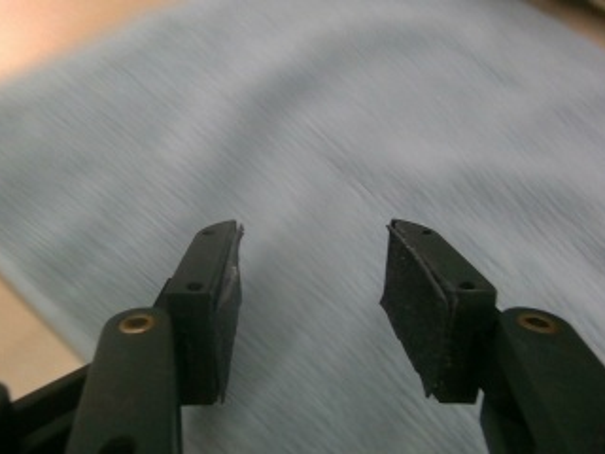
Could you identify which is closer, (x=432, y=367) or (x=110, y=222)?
(x=432, y=367)

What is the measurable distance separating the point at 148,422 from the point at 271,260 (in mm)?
109

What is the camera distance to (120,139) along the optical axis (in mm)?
167

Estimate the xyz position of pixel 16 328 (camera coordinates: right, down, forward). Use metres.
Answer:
(-0.089, 0.032, 0.121)

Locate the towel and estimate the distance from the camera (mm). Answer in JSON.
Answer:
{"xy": [363, 122], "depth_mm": 210}

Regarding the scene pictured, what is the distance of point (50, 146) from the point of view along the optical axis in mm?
156

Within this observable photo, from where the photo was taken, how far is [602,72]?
0.283 meters

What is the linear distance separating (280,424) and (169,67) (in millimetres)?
165

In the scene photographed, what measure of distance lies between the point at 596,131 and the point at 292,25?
18.7 centimetres

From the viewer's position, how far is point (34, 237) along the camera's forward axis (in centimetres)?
13.7

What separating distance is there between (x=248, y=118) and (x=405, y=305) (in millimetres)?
128

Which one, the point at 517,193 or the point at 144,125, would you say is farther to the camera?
the point at 517,193

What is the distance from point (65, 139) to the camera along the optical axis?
6.27 inches

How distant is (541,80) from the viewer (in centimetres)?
26.6

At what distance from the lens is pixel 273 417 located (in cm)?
12.8

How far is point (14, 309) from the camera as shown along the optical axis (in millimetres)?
123

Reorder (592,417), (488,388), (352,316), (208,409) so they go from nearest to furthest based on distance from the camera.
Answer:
(592,417) → (488,388) → (208,409) → (352,316)

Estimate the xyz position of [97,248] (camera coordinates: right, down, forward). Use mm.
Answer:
(-73, 8, 141)
